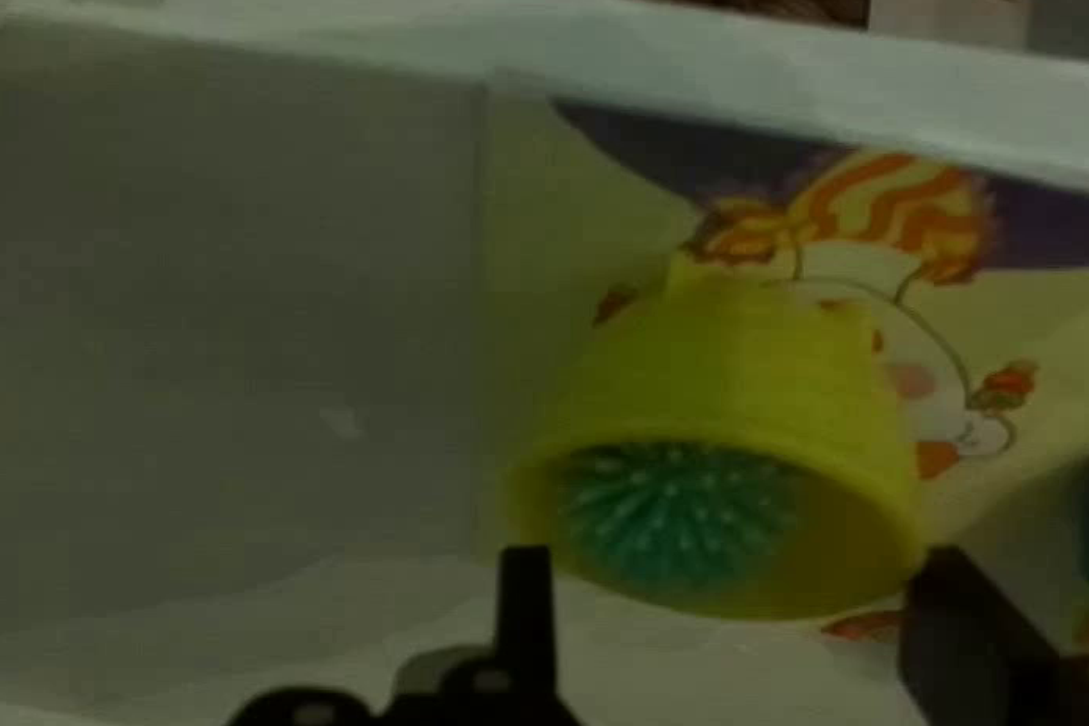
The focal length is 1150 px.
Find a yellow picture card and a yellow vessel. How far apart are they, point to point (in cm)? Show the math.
Yellow picture card: at (1086, 297), depth ≈ 15.3 cm
Yellow vessel: at (730, 377), depth ≈ 14.9 cm
Offset in the image plane ≈ 4.9 cm
Depth offset = 15.3 - 14.9 = 0.4 cm
Total distance = √(offset in the image plane² + depth offset²) = √(4.9² + 0.4²) = 4.9 cm
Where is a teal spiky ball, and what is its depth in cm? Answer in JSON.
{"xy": [680, 518], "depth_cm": 16.7}
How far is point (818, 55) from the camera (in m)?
0.146
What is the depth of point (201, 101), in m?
0.154
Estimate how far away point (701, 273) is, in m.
0.165
